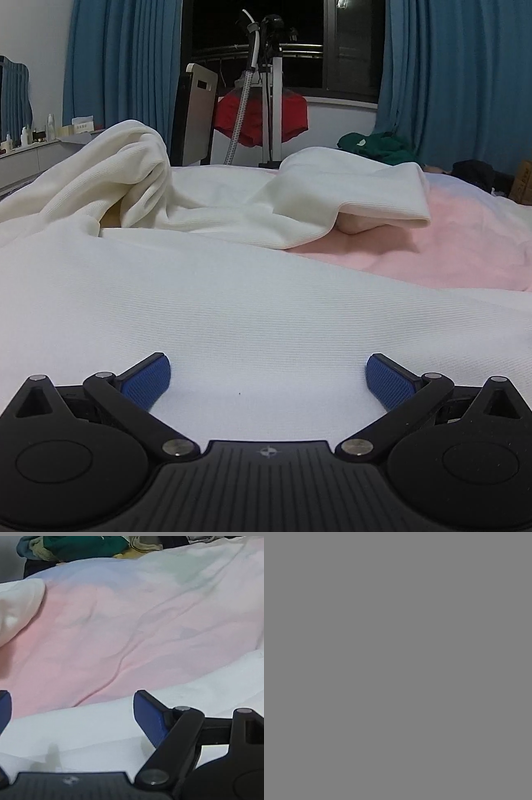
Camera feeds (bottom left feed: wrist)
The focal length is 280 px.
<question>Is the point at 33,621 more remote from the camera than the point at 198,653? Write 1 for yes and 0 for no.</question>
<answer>1</answer>
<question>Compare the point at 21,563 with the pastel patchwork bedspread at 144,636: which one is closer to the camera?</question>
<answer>the pastel patchwork bedspread at 144,636</answer>
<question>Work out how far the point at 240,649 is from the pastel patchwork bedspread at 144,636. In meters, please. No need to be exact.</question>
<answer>about 0.13 meters</answer>
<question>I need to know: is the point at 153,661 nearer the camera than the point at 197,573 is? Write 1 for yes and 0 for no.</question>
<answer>1</answer>
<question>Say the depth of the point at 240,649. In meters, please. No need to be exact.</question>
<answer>about 0.34 meters</answer>
